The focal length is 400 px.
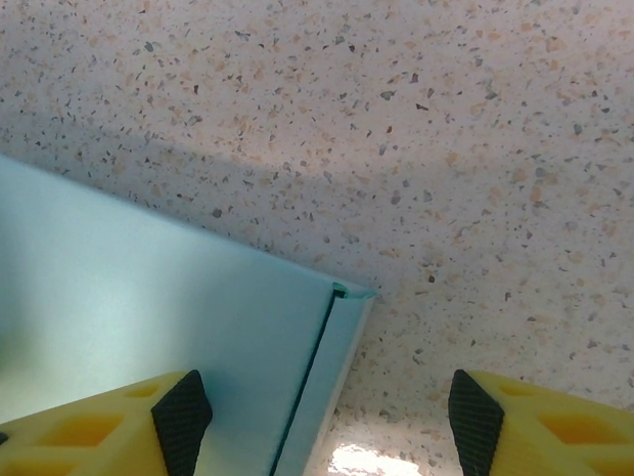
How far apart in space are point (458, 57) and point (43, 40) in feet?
0.565

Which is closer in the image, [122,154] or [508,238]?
[508,238]

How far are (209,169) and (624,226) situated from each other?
132 mm

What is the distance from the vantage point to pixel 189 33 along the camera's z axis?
6.05 inches

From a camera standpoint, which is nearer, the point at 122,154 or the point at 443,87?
the point at 443,87

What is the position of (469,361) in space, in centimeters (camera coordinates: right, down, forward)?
(4.5, 3.7, 11.7)

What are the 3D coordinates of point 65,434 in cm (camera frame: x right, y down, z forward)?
(-4.3, 3.4, 6.8)

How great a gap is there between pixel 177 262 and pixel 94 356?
0.037 m

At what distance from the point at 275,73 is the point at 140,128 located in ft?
0.189

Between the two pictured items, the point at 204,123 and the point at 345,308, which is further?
the point at 204,123

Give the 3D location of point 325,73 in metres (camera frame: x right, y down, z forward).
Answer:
(0.003, -0.056, 0.137)

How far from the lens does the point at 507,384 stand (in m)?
0.079

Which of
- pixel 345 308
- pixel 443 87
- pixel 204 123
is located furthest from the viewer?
pixel 204 123

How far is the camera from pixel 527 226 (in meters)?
0.116

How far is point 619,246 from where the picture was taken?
4.30 inches

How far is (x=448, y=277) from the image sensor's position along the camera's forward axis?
12.1cm

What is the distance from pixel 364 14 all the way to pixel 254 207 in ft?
0.247

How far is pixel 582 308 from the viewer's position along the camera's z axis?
110 mm

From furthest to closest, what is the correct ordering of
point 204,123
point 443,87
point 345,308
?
point 204,123, point 443,87, point 345,308

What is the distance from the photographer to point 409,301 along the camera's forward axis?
12.3 centimetres

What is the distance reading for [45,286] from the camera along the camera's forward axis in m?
0.116

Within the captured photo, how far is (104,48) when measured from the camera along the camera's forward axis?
16.4 cm
